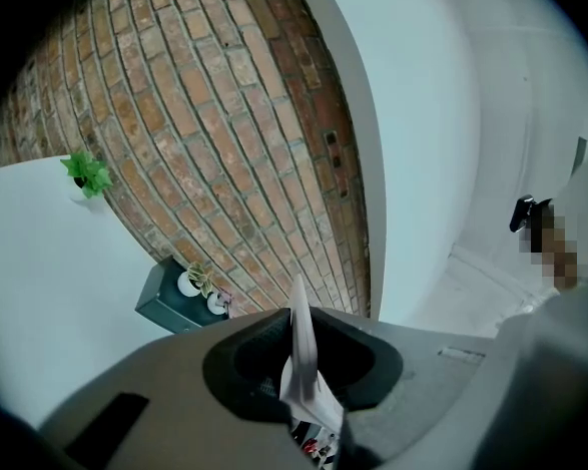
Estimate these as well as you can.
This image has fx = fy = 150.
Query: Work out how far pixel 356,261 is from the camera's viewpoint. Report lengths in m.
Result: around 0.754 metres
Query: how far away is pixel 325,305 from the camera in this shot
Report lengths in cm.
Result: around 82.7 centimetres
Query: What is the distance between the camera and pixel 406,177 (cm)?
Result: around 42.0 centimetres
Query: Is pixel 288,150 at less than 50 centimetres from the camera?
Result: yes
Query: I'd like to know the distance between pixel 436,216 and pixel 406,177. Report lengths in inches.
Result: around 20.3 inches
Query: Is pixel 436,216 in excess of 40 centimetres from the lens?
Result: yes
